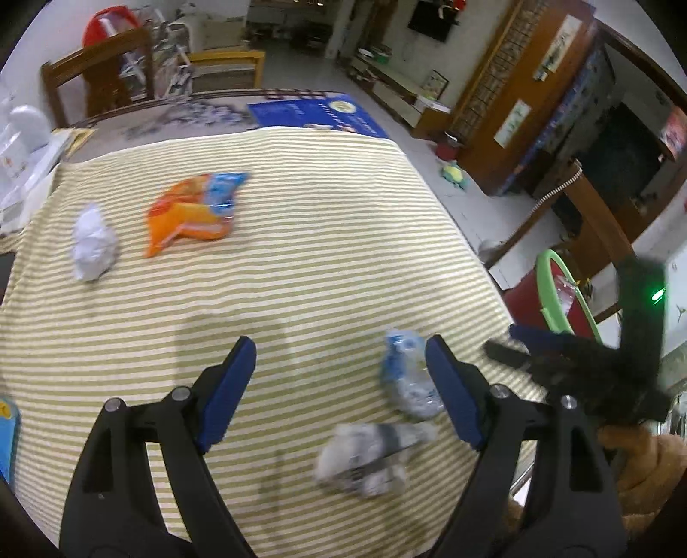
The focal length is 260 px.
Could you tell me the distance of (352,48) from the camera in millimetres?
3271

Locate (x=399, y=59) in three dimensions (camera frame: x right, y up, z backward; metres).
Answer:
(0.761, 2.750, -2.598)

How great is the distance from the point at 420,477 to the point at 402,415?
6.9 cm

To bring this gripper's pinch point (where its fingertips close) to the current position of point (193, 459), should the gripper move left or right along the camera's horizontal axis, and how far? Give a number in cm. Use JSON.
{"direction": "left", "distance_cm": 3.8}

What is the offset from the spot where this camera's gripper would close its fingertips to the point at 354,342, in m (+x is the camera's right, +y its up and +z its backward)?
(0.012, -0.035, -0.113)

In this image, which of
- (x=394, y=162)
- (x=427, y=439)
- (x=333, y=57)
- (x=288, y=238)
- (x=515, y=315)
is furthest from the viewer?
(x=333, y=57)

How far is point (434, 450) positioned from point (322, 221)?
283mm

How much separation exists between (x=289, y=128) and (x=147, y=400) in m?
0.434

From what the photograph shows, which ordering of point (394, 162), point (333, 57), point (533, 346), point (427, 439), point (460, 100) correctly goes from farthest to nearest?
point (333, 57), point (460, 100), point (394, 162), point (533, 346), point (427, 439)

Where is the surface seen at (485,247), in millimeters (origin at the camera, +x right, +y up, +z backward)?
(464, 68, -762)

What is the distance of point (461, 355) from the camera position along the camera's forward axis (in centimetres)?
26.6

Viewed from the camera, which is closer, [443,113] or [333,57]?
[443,113]

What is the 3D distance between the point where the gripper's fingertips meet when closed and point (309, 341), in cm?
11.1

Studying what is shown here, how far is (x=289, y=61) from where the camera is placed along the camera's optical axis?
3000mm

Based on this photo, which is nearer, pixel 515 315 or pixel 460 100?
pixel 515 315

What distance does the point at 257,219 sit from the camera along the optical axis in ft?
0.955

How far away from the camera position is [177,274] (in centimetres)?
22.8

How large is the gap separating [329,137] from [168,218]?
0.303 meters

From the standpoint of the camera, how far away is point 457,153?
7.386ft

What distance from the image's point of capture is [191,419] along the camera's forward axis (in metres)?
0.062

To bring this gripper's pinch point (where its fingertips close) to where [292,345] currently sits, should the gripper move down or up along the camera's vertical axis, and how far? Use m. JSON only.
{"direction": "down", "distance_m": 0.033}

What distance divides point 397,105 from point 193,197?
285.4 cm

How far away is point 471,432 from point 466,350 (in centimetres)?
23.6

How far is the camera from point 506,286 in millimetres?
1517

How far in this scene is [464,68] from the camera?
186.4cm

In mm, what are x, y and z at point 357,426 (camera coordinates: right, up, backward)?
(11, -118, -174)

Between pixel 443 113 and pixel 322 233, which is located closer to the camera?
pixel 322 233
